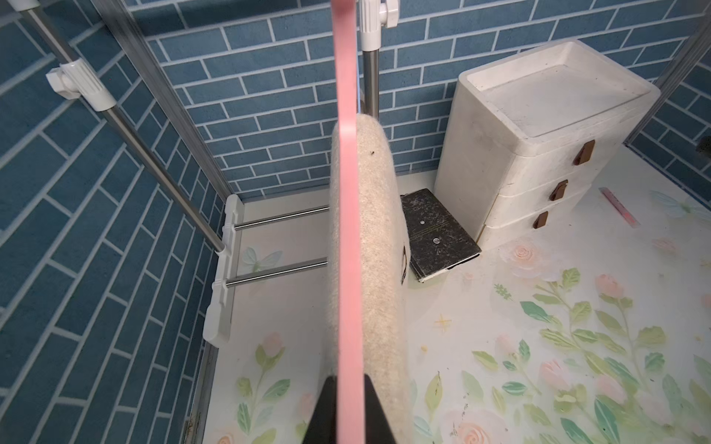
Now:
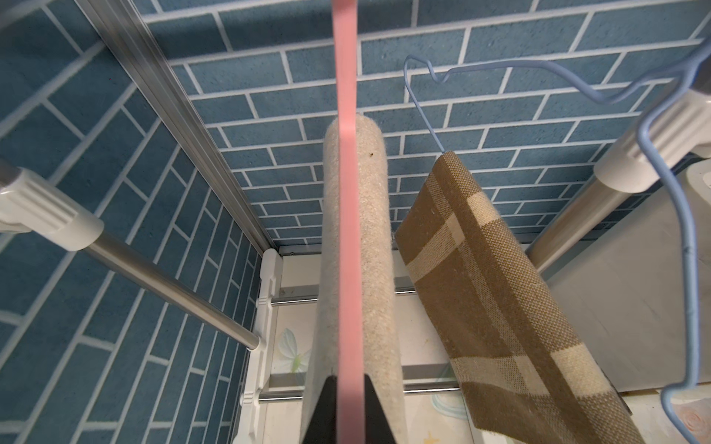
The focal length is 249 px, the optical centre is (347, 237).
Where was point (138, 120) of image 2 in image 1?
[126, 74]
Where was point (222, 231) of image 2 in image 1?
[191, 172]
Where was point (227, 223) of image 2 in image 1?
[195, 168]
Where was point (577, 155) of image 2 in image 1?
[434, 93]
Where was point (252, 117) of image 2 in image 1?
[207, 77]
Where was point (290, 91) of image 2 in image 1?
[230, 56]
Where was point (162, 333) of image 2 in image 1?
[150, 215]
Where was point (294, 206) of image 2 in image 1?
[247, 156]
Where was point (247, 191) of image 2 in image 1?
[209, 143]
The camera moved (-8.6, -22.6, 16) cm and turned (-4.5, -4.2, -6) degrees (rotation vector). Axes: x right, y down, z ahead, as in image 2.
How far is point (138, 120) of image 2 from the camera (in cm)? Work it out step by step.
Match in image 1: (126, 74)
Lens distortion: small, but non-square pixels can throw off triangulation
Depth by eye: about 30.1 cm
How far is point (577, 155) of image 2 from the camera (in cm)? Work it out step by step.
Match in image 1: (434, 93)
Lens distortion: small, but non-square pixels can throw off triangulation
Depth by eye: about 40.9 cm
